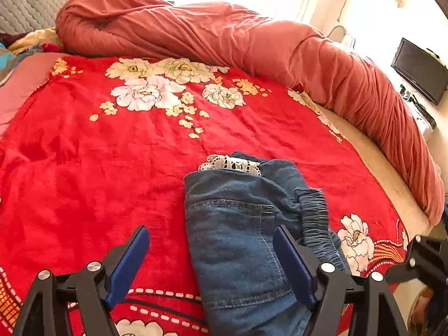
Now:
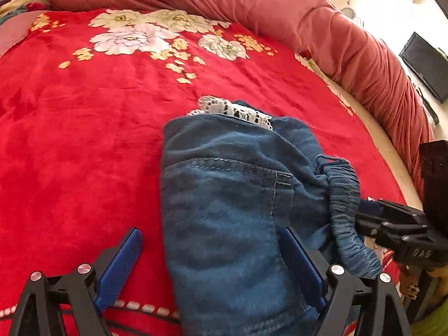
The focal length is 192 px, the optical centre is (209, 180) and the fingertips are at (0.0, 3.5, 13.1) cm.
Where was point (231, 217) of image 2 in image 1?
[231, 234]
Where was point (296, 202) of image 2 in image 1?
[277, 224]
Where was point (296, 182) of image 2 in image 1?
[276, 211]
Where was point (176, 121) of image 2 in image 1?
[193, 174]
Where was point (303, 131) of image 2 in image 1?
[288, 168]
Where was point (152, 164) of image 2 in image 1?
[178, 203]
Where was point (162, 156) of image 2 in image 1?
[186, 199]
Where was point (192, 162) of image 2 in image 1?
[206, 202]
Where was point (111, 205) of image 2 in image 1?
[151, 230]
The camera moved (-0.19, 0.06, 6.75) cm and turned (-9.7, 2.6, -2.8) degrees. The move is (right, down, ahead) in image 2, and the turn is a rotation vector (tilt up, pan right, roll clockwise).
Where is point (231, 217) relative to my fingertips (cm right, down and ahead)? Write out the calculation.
Same point in image 1: (231, 234)
Lens distortion: too large to triangulate
Depth ≈ 9.7 cm
Right of the camera = (x - centre x) · depth / focal length = (231 - 209) · 9.7 / 192 = 1.1 cm
Down from the camera = (y - centre y) · depth / focal length = (217 - 180) · 9.7 / 192 = 1.9 cm
From the fingertips = (right, down, depth) - fingertips = (1.1, 1.9, 9.7) - (0.0, 3.5, 13.1) = (1.1, -1.6, -3.4) cm
Between the fingers? no
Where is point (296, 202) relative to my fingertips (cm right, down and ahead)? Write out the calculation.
Same point in image 1: (277, 224)
Lens distortion: too large to triangulate
Depth ≈ 11.4 cm
Right of the camera ≈ 5.6 cm
Down from the camera ≈ 1.4 cm
From the fingertips = (right, down, depth) - fingertips = (5.6, 1.4, 11.4) - (0.0, 3.5, 13.1) = (5.6, -2.1, -1.7) cm
Between the fingers? no
